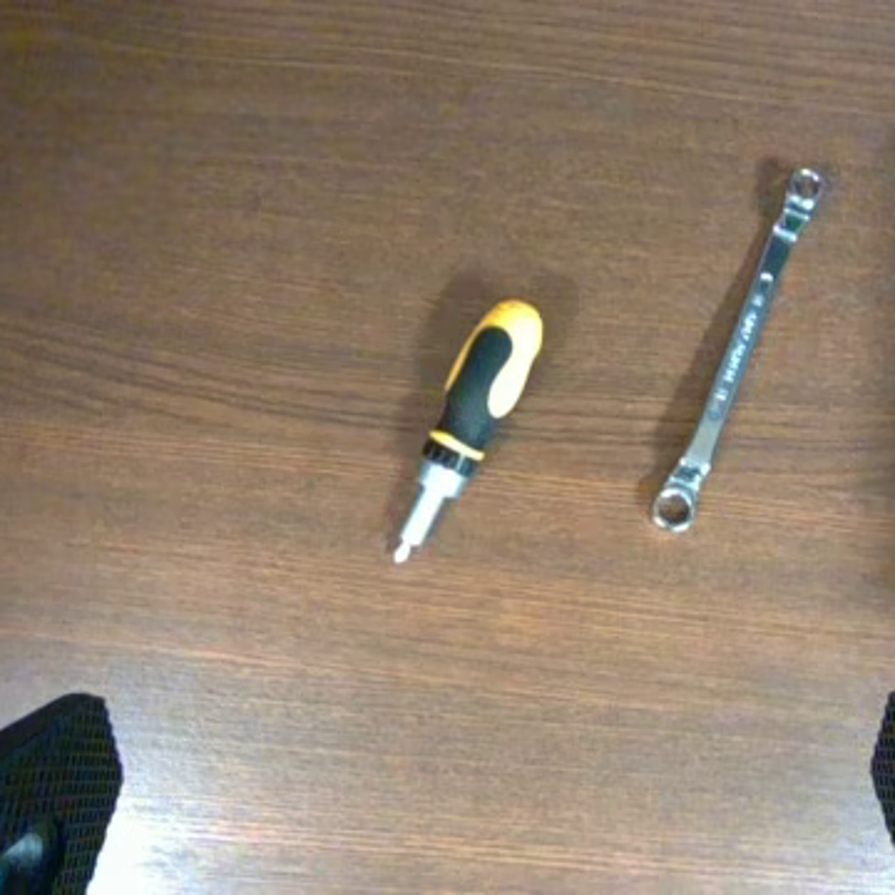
Question: If a cloth were dragged sideways across the view toward the right, which would be the final one it met, the silver wrench seen at (x=679, y=495) or the yellow-and-black screwdriver seen at (x=495, y=356)?
Answer: The silver wrench.

Question: Sweeping across the image from its right edge, which of the silver wrench seen at (x=679, y=495) or the yellow-and-black screwdriver seen at (x=495, y=356) would the gripper draw level with first?
Answer: The silver wrench.

Question: Reading the picture upward from its lower edge, which comes last, the silver wrench seen at (x=679, y=495) or the yellow-and-black screwdriver seen at (x=495, y=356)?
Answer: The yellow-and-black screwdriver.

